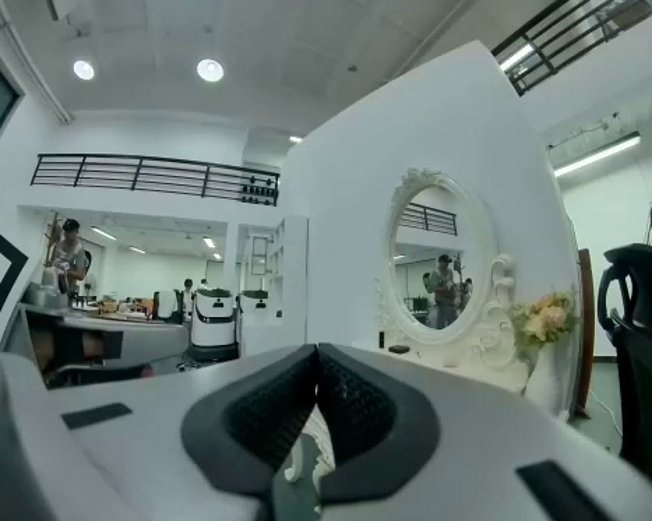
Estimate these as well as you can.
Measured from the camera, pixel 229,91 is 12.4 feet away.
Pixel 233,347 is at a depth of 9.7 feet.
When pixel 356,50 and pixel 390,147 are compared by camera distance, the farther is pixel 356,50.
In camera coordinates, pixel 475,266 has a depth of 2.0 feet.
The z-distance from the camera to pixel 245,158 is 15.5 feet.
The estimated distance from pixel 390,147 to pixel 356,50 is 14.3 feet.
The camera depth at pixel 193,84 is 10.9 feet.
Taking depth into account, pixel 229,91 and pixel 233,347 are 17.8 feet apart.
